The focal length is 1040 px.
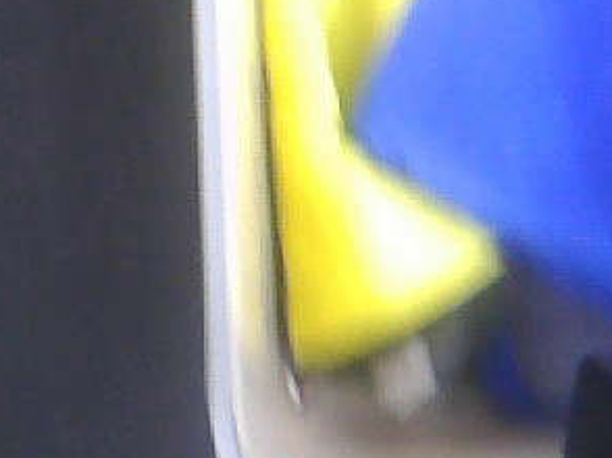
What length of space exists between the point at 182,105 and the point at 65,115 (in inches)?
2.04

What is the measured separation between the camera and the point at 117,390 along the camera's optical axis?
44.2cm

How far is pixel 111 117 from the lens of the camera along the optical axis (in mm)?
448

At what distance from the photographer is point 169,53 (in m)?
0.45

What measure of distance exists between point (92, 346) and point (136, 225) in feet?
0.18

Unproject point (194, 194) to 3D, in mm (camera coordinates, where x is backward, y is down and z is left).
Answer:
(-447, -15, 48)

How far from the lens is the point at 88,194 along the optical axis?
44.6 centimetres

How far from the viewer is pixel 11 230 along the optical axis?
44.4cm

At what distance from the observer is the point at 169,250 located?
0.45 m

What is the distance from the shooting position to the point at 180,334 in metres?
0.44

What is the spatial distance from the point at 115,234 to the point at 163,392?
70mm

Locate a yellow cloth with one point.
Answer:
(309, 121)

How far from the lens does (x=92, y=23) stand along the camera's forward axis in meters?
0.45

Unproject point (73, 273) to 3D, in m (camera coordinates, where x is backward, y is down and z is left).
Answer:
(-0.444, 0.020, 0.100)
